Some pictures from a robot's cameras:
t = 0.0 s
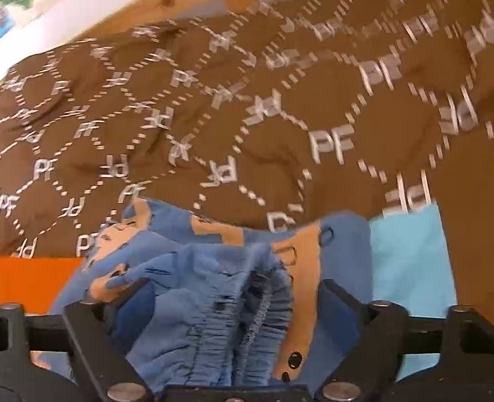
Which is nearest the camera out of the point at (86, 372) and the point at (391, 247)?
The point at (86, 372)

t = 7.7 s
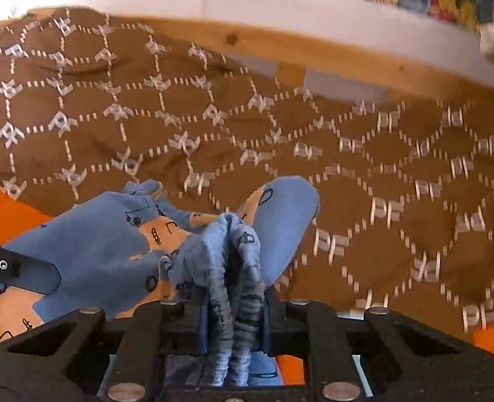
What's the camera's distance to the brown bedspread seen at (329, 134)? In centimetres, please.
50.8 cm

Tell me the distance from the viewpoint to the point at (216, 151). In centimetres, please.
44.4 cm

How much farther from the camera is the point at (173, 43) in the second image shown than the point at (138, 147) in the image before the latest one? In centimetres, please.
16.0 cm

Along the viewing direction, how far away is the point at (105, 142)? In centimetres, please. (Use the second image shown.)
41.2 cm

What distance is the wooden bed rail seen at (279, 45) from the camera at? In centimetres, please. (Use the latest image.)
56.7 cm

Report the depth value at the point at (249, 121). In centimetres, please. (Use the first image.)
30.5 cm

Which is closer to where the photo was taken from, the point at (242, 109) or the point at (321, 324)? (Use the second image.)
The point at (321, 324)

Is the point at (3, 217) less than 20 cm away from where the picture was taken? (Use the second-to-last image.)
No

